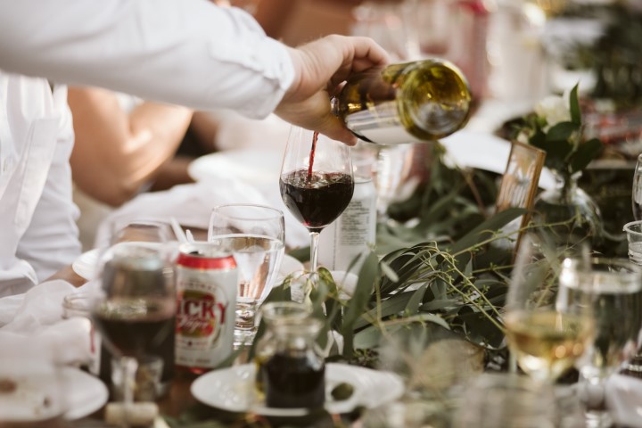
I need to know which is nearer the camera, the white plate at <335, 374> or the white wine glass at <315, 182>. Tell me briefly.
The nearer one is the white plate.

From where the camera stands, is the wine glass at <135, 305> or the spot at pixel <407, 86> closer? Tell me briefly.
It looks like the wine glass at <135, 305> is nearer.

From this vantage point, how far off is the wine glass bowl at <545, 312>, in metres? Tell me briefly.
I'd estimate 1.18 m.

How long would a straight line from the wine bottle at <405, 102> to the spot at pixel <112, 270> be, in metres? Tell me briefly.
About 0.37 m.

